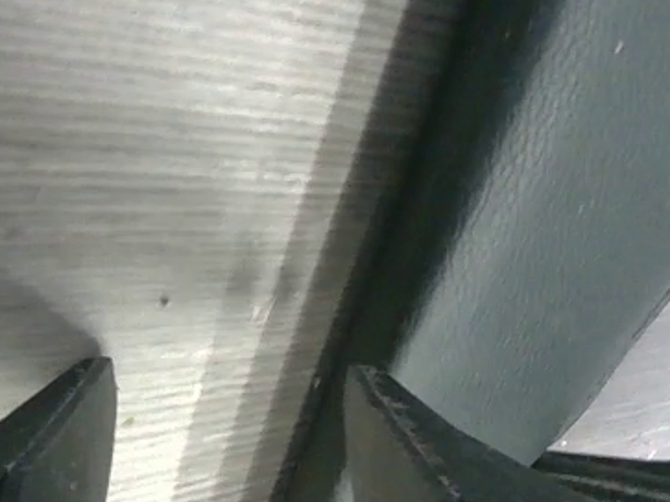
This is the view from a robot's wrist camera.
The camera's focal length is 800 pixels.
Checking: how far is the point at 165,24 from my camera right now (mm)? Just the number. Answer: 118
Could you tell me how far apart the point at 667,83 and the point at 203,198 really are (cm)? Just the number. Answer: 10.7
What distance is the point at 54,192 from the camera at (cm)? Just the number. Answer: 12.1
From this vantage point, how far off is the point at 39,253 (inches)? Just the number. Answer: 4.9
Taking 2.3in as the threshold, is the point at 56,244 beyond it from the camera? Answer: Yep
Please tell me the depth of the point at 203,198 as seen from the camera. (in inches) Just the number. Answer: 5.5
